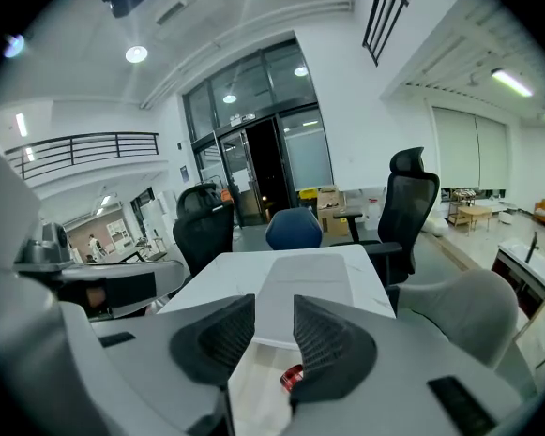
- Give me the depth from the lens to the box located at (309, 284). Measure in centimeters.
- roughly 28.4 cm
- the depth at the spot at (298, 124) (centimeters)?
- roughly 272.5 cm
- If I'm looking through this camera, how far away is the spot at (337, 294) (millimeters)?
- roughly 238 mm
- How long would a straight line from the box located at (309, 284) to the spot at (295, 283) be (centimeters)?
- roughly 3.0 cm
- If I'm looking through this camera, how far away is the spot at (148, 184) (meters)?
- roughly 4.300 m
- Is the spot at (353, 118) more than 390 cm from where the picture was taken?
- no
